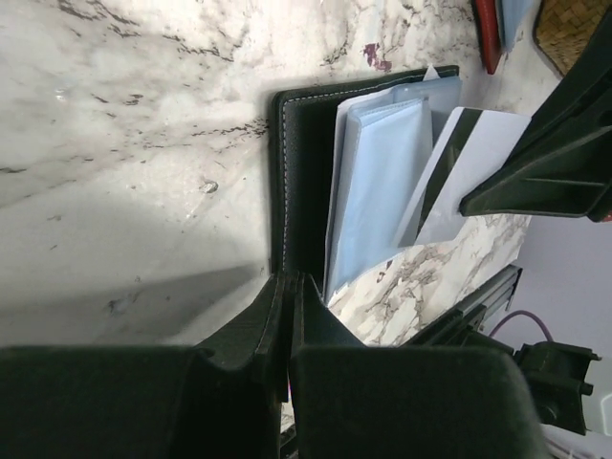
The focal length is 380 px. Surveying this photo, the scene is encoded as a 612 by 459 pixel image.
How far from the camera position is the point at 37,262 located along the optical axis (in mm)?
93

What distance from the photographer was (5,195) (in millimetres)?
84

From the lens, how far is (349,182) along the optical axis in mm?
151

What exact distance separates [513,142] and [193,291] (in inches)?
7.10

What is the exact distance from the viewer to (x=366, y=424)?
0.098ft

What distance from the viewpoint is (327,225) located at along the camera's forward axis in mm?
166

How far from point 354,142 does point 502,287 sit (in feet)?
1.922

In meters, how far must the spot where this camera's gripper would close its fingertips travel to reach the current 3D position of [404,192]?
0.085

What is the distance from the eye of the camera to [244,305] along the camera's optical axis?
0.157 metres

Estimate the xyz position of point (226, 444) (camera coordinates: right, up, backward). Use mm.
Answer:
(-11, -27, -48)

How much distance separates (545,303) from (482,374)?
783 millimetres

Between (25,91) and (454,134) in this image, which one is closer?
(25,91)

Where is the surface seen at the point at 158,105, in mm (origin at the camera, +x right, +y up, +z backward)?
(-42, 35, -103)

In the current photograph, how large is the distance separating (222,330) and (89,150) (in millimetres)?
56

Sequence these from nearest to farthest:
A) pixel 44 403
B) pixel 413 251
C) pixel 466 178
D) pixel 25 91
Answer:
1. pixel 44 403
2. pixel 25 91
3. pixel 466 178
4. pixel 413 251

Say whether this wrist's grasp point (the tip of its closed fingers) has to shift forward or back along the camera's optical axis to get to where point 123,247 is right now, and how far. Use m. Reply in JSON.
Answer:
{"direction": "back", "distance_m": 0.040}

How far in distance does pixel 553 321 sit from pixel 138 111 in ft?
2.580

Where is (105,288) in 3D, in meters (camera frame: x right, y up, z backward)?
(-0.059, -0.016, -0.109)

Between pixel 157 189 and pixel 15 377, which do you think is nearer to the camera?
pixel 15 377

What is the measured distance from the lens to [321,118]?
14.5 cm

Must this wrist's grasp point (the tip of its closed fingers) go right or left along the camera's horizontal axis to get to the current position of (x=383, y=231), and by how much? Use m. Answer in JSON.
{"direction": "right", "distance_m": 0.046}

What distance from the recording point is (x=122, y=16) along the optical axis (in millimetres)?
90

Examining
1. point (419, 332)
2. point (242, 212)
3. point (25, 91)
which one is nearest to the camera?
point (25, 91)

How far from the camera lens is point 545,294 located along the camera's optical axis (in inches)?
26.80

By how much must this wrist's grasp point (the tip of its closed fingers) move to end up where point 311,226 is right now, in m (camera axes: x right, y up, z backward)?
(0.008, 0.022, -0.015)

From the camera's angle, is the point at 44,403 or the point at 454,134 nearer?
the point at 44,403

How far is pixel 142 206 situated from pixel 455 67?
202mm
